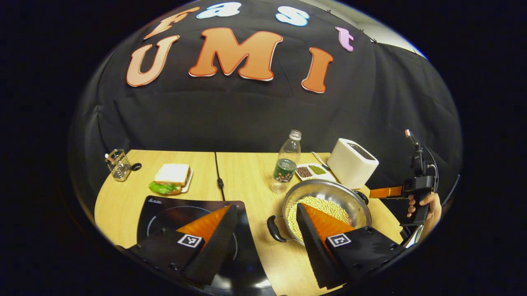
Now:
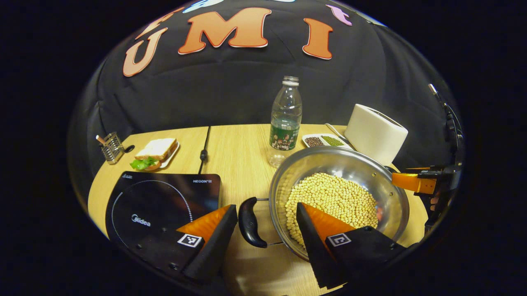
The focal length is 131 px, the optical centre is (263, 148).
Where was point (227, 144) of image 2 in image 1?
[235, 171]
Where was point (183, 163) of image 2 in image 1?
[201, 189]
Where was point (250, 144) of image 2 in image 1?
[254, 172]
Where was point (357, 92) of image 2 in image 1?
[342, 123]
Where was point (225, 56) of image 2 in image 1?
[234, 85]
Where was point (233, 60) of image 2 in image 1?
[240, 91]
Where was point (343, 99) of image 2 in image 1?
[328, 129]
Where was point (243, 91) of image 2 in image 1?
[246, 122]
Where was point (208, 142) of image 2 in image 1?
[218, 169]
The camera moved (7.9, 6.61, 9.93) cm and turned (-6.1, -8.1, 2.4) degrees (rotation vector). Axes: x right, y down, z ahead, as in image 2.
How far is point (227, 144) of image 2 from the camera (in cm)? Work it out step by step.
Match in image 1: (235, 171)
Lens distortion: small
Without the rotation = (235, 171) rotated by (6.1, 8.1, -2.4) degrees = (255, 157)
Parallax in x = 255 - 227 = 28 px
Pixels from centre = 255 - 263 = -8 px
Depth = (focal length · move right - pixels from centre · move ahead) / parallax = (131 · 7.9 - (-8) · 9.93) / 28 = (1034.9 - (-79.44)) / 28 = 1114.34 / 28 = 39.8 cm
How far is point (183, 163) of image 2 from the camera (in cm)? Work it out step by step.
Match in image 1: (201, 189)
Lens distortion: too large to triangulate
Depth by eye ≈ 30.7 cm
